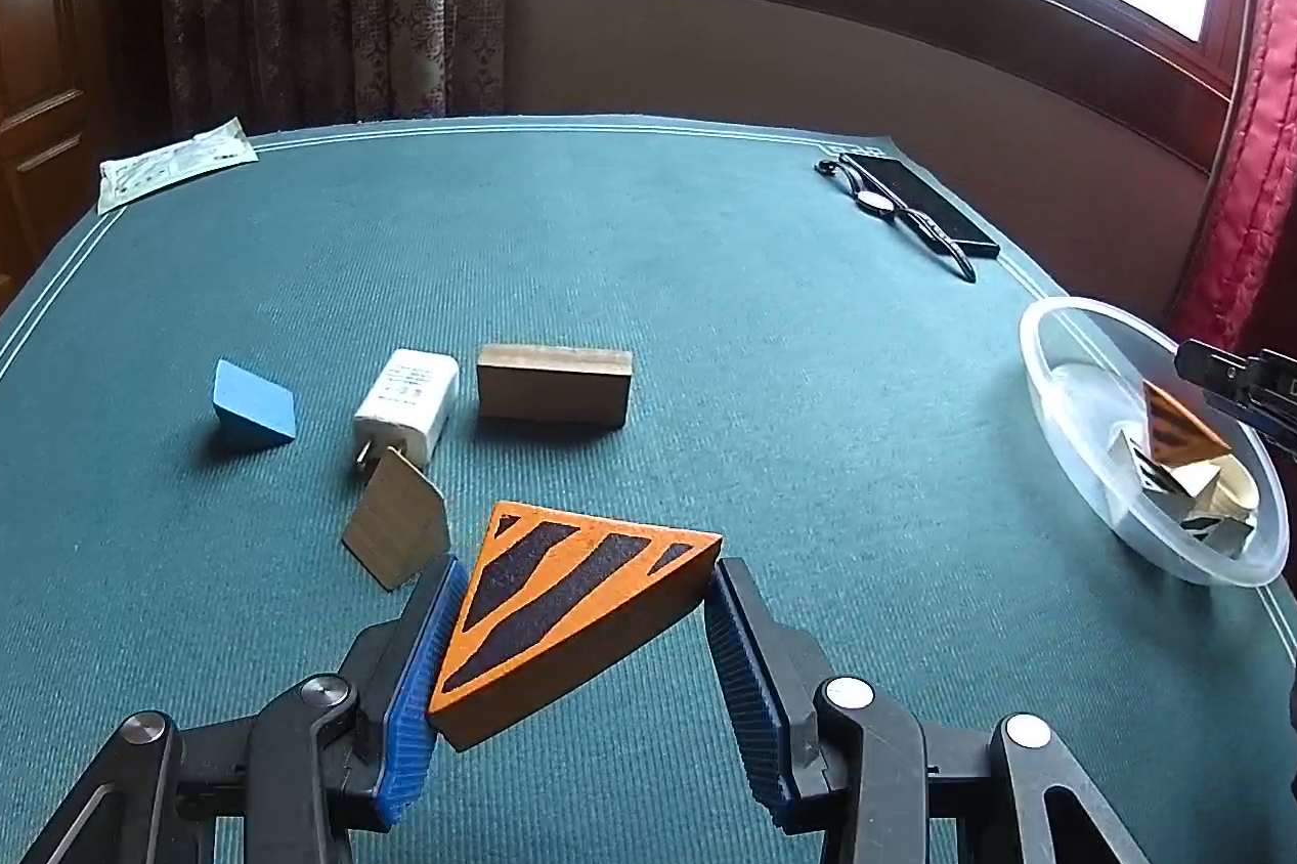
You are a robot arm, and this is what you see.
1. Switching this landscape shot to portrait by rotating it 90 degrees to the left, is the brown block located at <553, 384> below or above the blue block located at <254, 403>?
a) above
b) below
a) above
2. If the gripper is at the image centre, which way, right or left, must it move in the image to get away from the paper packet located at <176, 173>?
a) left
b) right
b) right
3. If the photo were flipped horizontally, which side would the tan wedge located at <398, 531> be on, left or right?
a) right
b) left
a) right
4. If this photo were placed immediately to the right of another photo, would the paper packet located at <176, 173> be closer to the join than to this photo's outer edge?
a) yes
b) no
a) yes
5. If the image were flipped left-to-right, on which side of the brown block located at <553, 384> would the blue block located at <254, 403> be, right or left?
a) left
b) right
b) right
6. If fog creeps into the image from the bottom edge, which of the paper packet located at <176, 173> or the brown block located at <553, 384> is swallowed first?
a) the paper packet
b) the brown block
b) the brown block
